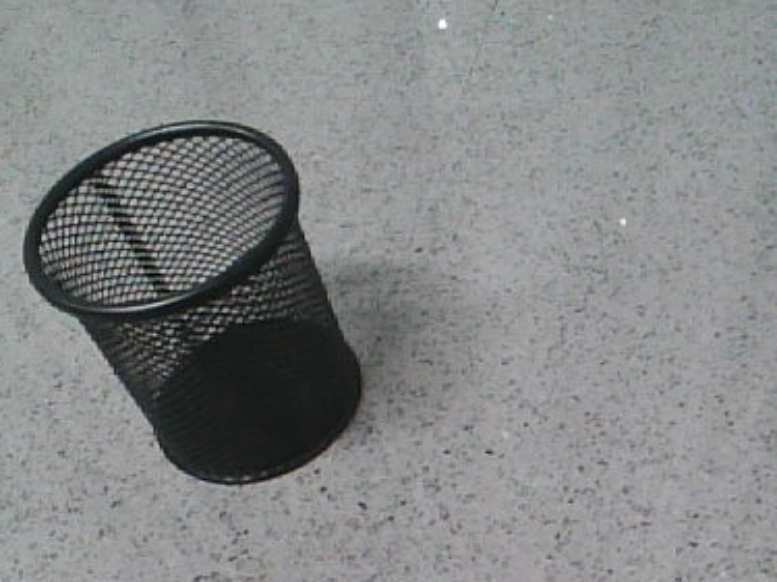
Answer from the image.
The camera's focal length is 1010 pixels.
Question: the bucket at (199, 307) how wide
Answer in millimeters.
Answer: Roughly 78 mm.

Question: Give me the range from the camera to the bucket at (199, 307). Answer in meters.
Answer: About 0.303 m from the camera.

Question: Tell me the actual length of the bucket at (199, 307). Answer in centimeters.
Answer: It's about 12.6 cm long.

